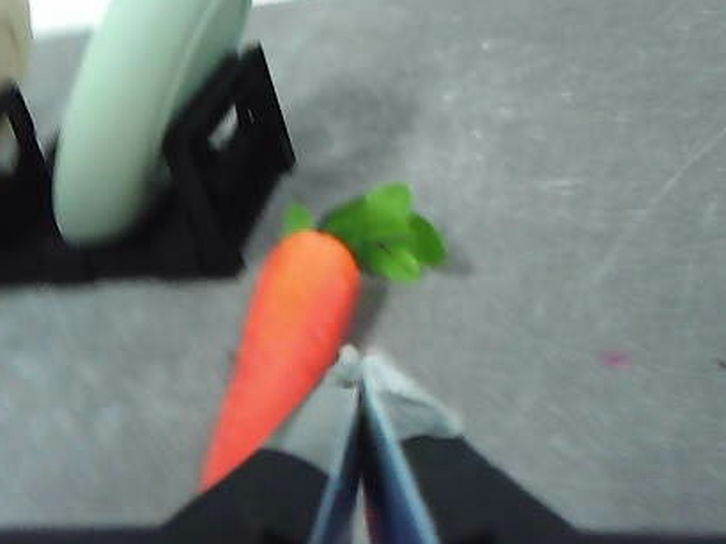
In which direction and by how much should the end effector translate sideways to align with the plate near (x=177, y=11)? left 7.6 centimeters
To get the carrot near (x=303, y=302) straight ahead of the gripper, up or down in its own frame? down
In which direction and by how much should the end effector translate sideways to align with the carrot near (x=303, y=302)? left 2.3 centimeters
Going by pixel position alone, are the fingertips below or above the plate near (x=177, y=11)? below
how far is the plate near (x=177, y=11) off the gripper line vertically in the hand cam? up 3.3 centimeters
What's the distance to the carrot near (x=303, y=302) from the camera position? 31.9 centimeters
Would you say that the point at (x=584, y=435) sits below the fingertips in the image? yes
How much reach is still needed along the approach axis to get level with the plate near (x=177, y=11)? 22.7 centimeters
